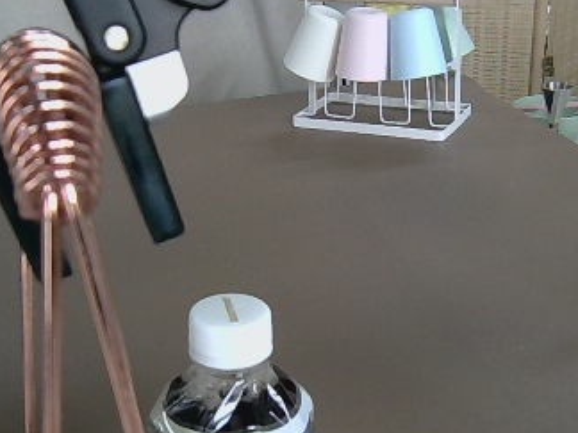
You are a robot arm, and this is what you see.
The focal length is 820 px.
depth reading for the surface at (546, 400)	574 mm.
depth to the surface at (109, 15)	161 mm.
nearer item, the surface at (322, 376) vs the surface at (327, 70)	The surface at (322, 376).
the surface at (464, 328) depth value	669 mm.
